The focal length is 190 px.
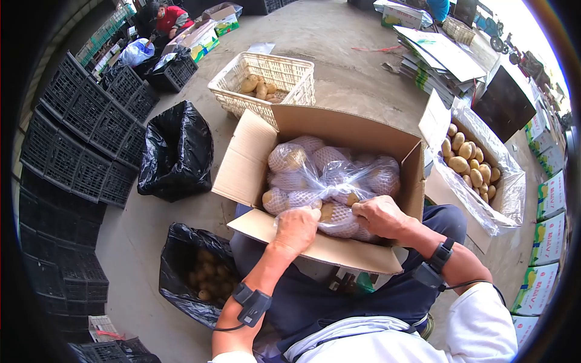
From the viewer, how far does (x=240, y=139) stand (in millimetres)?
509

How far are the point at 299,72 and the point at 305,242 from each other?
0.84 m

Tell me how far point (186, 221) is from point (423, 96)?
1675mm

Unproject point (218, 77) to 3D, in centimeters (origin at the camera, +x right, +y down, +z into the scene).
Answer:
(-40.8, -53.2, 85.1)

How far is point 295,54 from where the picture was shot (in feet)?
3.87

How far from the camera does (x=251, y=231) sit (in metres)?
0.41

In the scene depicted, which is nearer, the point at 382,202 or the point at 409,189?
the point at 382,202

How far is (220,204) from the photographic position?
2.977 feet

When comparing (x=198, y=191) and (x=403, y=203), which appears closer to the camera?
(x=403, y=203)

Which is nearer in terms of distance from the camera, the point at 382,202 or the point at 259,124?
the point at 382,202

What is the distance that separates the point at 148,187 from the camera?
2.270 ft

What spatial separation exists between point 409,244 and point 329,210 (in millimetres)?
225

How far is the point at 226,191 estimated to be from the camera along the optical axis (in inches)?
18.65

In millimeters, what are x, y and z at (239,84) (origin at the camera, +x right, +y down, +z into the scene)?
(-338, -560, 1021)

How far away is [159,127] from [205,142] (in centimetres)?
31.5

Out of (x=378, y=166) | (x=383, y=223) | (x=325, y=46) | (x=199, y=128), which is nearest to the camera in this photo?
(x=383, y=223)

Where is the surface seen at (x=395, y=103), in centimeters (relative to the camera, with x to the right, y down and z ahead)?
(63.2, -44.9, 96.7)

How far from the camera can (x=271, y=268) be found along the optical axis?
1.013 feet

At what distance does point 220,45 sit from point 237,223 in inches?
67.74

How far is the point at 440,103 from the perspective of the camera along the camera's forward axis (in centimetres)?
52.3

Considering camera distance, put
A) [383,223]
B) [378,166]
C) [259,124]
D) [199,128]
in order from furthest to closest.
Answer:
[199,128] > [259,124] > [378,166] > [383,223]

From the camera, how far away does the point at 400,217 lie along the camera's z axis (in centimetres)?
33.0

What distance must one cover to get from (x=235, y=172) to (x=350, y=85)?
940 millimetres
